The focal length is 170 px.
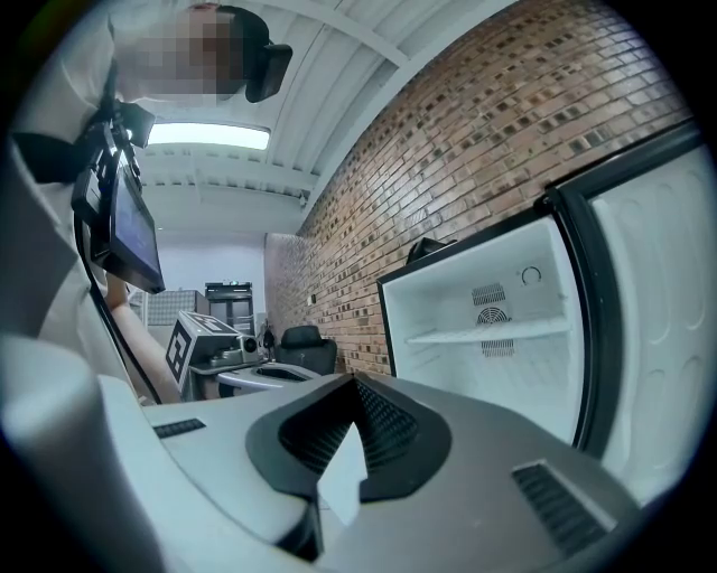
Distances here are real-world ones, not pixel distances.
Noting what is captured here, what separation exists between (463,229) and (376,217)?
52.1cm

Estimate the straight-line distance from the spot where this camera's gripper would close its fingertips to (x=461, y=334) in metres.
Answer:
0.35

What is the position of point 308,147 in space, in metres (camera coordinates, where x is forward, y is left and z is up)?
(1.426, 0.516, 1.442)

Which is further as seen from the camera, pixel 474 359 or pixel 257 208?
pixel 257 208

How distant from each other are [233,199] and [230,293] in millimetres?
4435

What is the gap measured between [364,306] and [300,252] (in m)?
1.47

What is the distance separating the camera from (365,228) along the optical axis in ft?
3.42

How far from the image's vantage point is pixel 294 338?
1251 millimetres

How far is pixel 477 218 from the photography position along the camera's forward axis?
50.8 cm

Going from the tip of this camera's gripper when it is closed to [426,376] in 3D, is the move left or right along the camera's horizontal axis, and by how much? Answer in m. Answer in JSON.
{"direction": "right", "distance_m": 0.200}

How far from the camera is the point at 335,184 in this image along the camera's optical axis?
4.449ft

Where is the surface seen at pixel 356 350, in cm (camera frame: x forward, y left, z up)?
(116.5, 1.1, -47.0)

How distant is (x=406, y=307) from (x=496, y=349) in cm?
27.6

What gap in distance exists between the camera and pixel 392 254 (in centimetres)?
86.5

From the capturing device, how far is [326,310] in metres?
1.55

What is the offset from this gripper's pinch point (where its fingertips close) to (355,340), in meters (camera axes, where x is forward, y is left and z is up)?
(1.062, 0.012, -0.342)

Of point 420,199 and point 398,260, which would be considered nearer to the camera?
point 420,199

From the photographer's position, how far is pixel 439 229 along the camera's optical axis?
2.099 ft

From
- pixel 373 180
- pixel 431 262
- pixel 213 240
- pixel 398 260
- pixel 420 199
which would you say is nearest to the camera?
pixel 431 262

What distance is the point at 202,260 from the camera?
4303 mm

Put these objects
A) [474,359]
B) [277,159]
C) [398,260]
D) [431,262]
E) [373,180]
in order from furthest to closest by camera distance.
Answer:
1. [277,159]
2. [373,180]
3. [398,260]
4. [474,359]
5. [431,262]

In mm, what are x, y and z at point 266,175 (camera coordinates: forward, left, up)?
(1522, 1012, 1216)

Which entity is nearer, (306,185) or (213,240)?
(306,185)

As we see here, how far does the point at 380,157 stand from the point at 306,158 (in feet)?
3.79

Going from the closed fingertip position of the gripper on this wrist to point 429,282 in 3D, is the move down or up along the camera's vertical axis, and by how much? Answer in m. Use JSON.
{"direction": "up", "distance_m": 0.061}

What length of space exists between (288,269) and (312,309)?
123.6cm

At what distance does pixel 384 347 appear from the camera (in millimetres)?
928
